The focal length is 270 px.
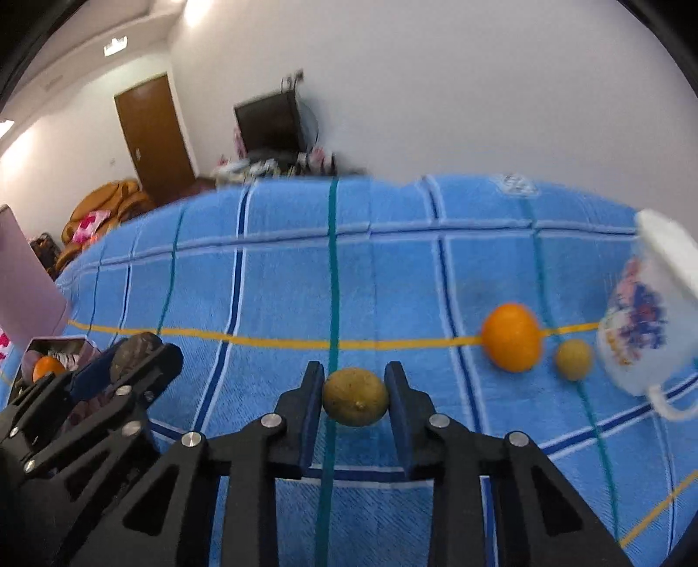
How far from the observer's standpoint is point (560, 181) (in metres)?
0.682

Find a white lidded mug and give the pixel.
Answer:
(641, 336)

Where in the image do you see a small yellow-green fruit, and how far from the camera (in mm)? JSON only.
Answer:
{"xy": [574, 360], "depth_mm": 114}

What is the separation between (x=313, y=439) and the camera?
0.080 meters

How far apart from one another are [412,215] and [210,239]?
0.168 meters

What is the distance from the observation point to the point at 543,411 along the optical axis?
0.113 metres

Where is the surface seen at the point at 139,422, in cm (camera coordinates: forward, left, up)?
(6.8, 7.9, -4.5)

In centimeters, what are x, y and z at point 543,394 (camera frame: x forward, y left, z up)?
(12.1, -11.1, -5.4)

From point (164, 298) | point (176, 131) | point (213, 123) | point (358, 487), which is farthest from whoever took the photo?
point (176, 131)

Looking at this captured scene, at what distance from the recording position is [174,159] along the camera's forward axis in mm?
2963

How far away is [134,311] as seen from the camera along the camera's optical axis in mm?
203

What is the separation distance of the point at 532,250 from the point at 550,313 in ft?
0.158

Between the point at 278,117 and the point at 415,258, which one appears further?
the point at 278,117

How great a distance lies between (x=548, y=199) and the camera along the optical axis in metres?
0.167

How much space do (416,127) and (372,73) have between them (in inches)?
14.04

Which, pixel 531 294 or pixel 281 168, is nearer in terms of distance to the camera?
pixel 531 294

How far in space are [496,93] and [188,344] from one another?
112.5 centimetres

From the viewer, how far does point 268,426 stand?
7.2 centimetres

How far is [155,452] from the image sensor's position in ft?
0.223
